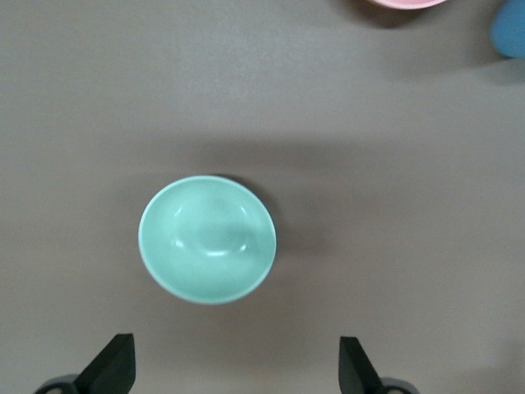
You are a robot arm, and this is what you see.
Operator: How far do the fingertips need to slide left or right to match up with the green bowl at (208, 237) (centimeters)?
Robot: Left 4.7 cm.
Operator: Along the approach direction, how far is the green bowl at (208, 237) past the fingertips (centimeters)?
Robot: 22.3 cm.
